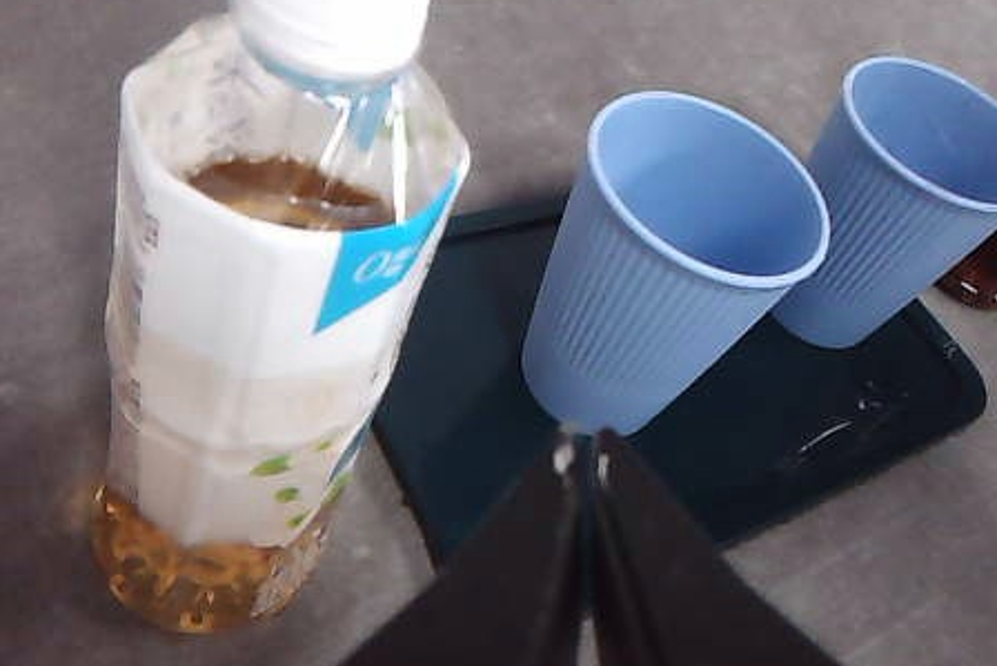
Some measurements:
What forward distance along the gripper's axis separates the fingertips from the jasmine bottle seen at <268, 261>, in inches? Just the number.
2.2
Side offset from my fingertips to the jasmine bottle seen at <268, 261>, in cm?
5.6 to the left
